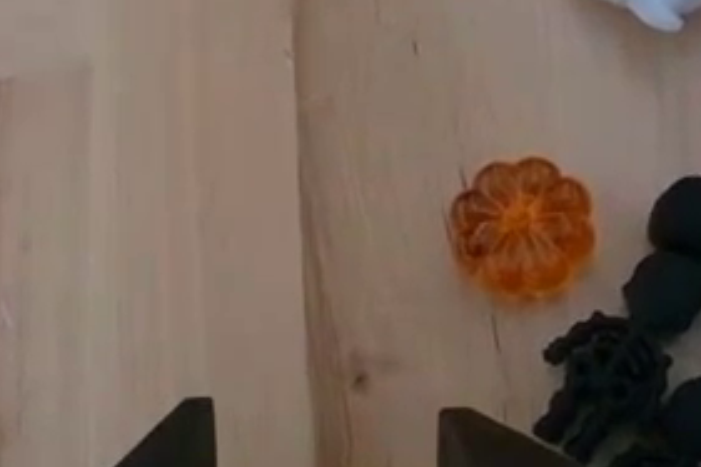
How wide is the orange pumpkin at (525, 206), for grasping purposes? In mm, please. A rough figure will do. 22 millimetres
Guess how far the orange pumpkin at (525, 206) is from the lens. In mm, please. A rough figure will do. 130 millimetres
